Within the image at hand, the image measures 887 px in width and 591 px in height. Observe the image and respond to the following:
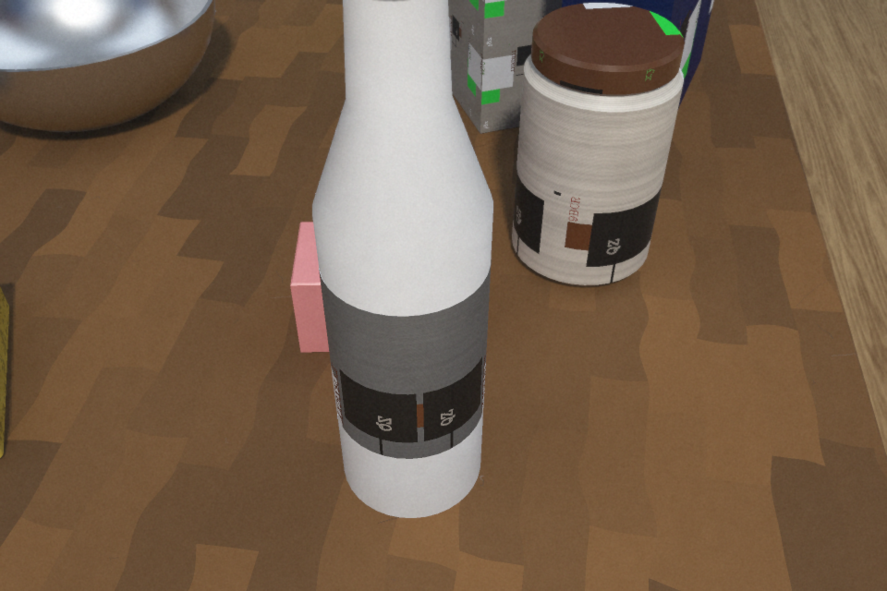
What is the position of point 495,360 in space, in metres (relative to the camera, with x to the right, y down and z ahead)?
(0.026, 0.032, 0.422)

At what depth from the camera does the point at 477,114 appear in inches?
22.57

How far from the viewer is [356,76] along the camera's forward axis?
242 millimetres

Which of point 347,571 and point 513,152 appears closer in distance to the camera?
point 347,571

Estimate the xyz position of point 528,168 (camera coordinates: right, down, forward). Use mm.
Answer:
(43, -63, 430)

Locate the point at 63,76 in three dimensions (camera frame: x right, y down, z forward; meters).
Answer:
(-0.221, -0.127, 0.499)

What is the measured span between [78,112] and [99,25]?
15.7 cm

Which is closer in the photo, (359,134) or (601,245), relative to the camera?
(359,134)

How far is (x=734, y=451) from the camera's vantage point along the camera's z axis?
0.381 meters

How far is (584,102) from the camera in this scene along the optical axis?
0.387m

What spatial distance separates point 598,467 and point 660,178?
150mm

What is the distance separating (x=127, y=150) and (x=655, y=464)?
15.33 inches

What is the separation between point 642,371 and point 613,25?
165 mm

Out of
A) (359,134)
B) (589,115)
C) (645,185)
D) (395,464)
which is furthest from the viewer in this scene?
(645,185)

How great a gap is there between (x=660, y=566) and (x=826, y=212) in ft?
5.796

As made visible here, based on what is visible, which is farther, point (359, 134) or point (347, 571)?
point (347, 571)

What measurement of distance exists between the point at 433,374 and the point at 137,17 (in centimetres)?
47.8

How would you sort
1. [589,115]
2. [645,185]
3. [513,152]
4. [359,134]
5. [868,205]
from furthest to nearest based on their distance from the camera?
[868,205]
[513,152]
[645,185]
[589,115]
[359,134]

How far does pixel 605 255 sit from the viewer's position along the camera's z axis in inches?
17.38

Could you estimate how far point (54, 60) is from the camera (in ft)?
2.080

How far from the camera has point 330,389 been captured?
0.408 m

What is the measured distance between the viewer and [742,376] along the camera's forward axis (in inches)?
16.31

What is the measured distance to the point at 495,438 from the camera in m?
0.386
